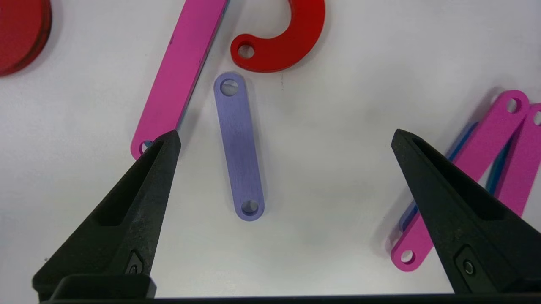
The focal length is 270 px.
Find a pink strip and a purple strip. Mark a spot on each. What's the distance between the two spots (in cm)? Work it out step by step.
Pink strip: at (180, 71), depth ≈ 14.8 cm
Purple strip: at (239, 146), depth ≈ 16.0 cm
Gap in the image plane ≈ 5.1 cm
Depth gap = 16.0 - 14.8 = 1.2 cm
Straight-line distance = sqrt(gap in the image plane^2 + depth gap^2) = sqrt(5.1^2 + 1.2^2) = 5.2 cm
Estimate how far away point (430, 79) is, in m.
0.171
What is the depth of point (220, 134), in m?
0.164
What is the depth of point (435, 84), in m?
0.171
